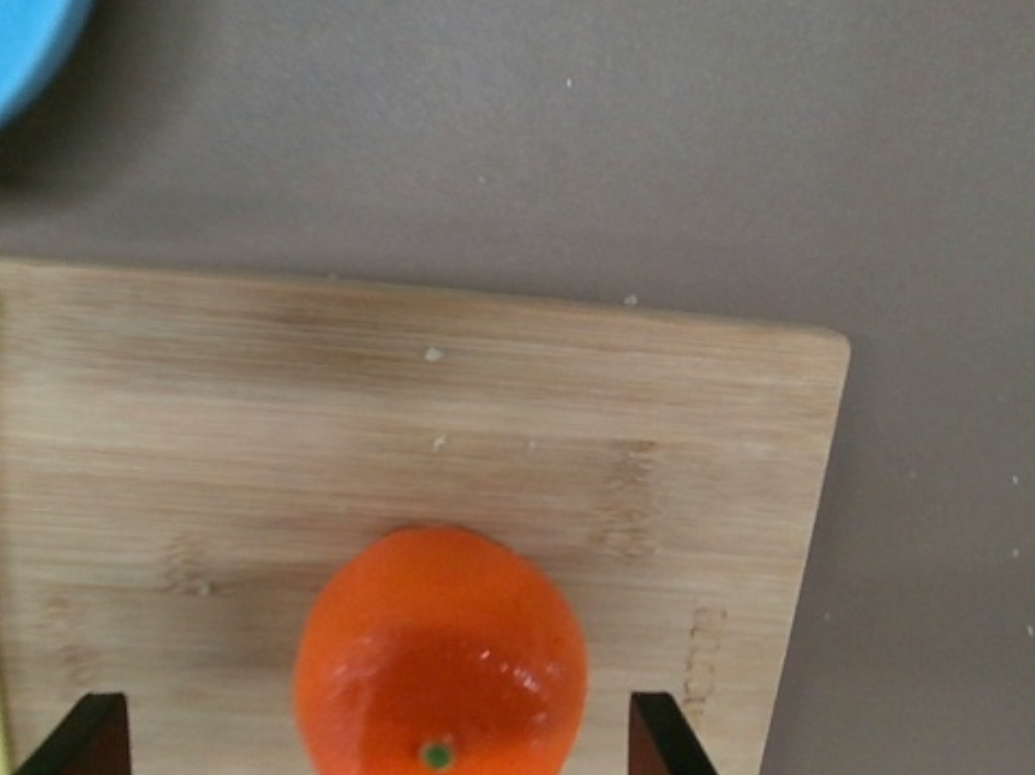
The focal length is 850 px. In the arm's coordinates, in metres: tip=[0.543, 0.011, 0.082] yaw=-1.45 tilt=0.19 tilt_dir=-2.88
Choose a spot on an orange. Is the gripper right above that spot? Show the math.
Orange: pixel (442, 677)
Going straight down, the gripper lands at: (385, 630)
Offset right in the picture ≈ 0.012 m
Offset up in the picture ≈ -0.010 m
Picture right, in the arm's axes = (cos(yaw), sin(yaw)) = (cos(-1.45), sin(-1.45)) = (0.121, -0.993)
Picture up, in the arm's axes = (-sin(yaw), cos(yaw)) = (0.993, 0.121)
Move = offset right × picture right + offset up × picture up = 0.012 × (0.121, -0.993) + (-0.010) × (0.993, 0.121) = (-0.008, -0.013) m
Goal = tip + move = (0.543, 0.011) + (-0.008, -0.013) = (0.535, -0.002) m
Length of the move = √((-0.008)² + (-0.013)²) = 0.015 m
Lined up (within 0.02 m)? 0.015 < 0.02, so yes
